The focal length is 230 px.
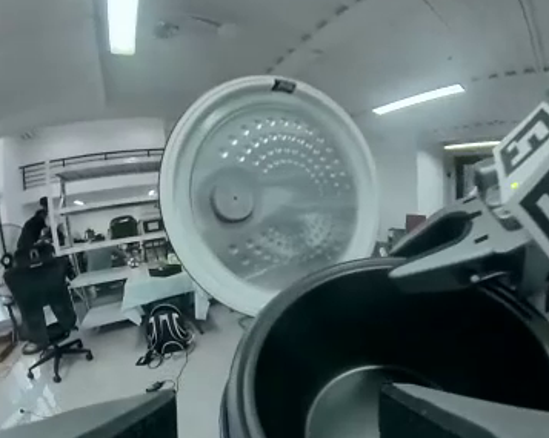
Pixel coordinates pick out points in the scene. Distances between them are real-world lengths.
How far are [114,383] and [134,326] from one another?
3.295 feet

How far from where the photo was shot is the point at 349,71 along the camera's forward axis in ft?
8.88

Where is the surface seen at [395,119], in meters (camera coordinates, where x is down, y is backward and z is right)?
(-1.997, -4.151, 2.259)

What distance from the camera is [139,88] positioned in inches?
101.27

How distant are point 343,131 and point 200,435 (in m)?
1.50

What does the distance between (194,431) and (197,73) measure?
3393 mm

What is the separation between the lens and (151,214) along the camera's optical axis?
2.66 meters

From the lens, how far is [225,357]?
1663 mm

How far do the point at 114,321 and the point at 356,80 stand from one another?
13.663ft

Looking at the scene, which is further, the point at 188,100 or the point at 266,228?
the point at 188,100

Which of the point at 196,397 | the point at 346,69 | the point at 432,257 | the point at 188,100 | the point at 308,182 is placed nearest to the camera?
the point at 432,257

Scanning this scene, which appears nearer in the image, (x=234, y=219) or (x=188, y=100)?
(x=234, y=219)

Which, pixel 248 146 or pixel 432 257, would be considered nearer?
pixel 432 257

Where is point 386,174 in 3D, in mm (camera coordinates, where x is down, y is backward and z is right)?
(-1008, -4679, 2322)

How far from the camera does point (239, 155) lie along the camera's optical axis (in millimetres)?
236

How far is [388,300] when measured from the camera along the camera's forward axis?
191mm

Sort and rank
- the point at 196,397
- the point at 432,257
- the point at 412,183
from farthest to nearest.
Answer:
the point at 412,183
the point at 196,397
the point at 432,257

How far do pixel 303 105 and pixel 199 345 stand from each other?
2.15 metres

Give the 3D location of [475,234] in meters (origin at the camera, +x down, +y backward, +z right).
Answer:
(0.003, -0.146, 0.154)

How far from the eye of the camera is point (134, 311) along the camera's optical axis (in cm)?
175.1

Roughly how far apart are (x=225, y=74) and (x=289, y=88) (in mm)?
3033

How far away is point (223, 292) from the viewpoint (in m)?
0.21

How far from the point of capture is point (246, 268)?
234 mm
